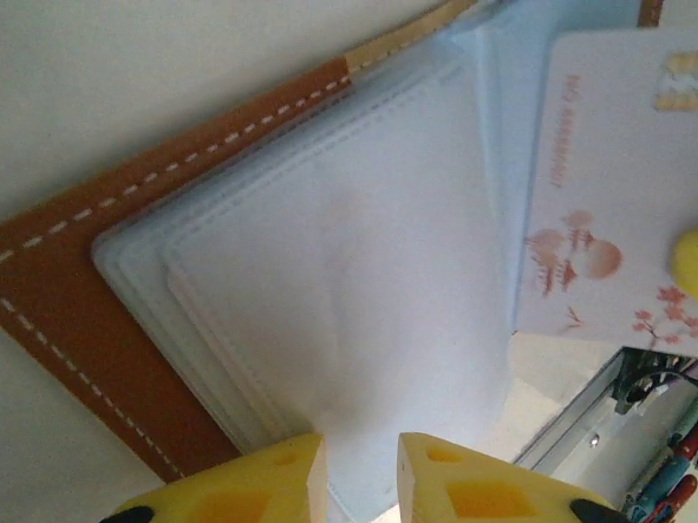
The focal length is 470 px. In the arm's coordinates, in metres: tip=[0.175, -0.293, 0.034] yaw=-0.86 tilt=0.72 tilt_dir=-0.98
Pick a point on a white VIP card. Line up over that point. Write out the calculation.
White VIP card: pixel (634, 152)
Going straight down, the gripper lands at: (336, 432)
Offset right in the picture ~ 0.079 m
Offset up in the picture ~ 0.048 m
Picture right, in the arm's axes = (cos(yaw), sin(yaw)) = (cos(-0.86), sin(-0.86)) = (0.652, -0.758)
Picture up, in the arm's axes = (-sin(yaw), cos(yaw)) = (0.758, 0.652)
Move = offset right * picture right + offset up * picture up = 0.079 * (0.652, -0.758) + 0.048 * (0.758, 0.652) = (0.088, -0.029) m
Target = tip + move = (0.175, -0.293) + (0.088, -0.029) = (0.263, -0.322) m
Length of the move = sqrt(0.088**2 + (-0.029)**2) = 0.093 m
Lined up before moving (within 0.02 m)? 0.093 >= 0.02, so no
